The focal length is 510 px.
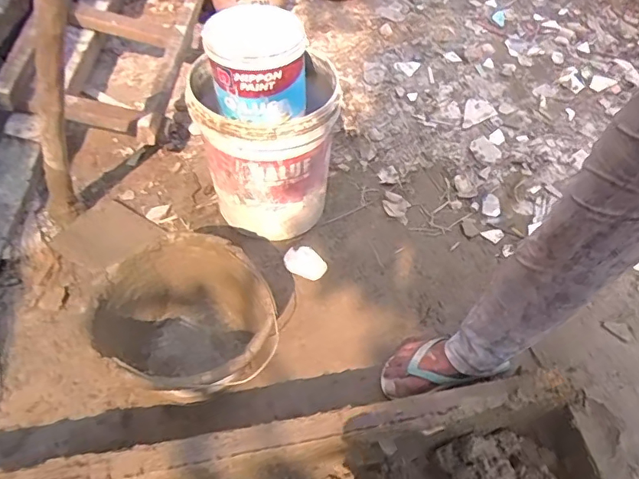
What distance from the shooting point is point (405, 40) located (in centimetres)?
181.4

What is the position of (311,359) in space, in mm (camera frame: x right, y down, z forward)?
(-13, 239, 1025)

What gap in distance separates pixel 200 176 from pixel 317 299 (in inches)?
18.71

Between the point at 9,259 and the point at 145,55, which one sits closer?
the point at 9,259

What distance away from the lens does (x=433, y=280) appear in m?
1.176

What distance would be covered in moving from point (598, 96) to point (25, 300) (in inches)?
67.92

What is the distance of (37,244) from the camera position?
3.887 feet

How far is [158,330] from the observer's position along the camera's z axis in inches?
40.98

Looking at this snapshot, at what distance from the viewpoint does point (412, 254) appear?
121.6 cm

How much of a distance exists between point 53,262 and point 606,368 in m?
1.211

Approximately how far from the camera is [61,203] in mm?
1165

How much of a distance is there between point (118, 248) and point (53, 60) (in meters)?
0.467

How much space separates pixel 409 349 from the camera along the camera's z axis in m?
1.015

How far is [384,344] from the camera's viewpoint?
105.0 centimetres

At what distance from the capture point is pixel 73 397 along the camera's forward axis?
3.262 ft

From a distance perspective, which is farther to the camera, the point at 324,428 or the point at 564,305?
the point at 324,428

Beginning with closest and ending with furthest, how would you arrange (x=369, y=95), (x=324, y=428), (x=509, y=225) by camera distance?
(x=324, y=428) → (x=509, y=225) → (x=369, y=95)

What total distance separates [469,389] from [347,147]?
31.89 inches

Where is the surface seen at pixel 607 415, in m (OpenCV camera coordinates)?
(0.495, 0.302, 0.839)

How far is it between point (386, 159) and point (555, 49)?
91.0 centimetres

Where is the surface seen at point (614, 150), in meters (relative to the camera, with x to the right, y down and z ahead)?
(0.340, -0.103, 0.554)

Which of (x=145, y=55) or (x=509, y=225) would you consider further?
(x=145, y=55)

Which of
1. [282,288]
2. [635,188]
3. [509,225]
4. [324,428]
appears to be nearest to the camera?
[635,188]
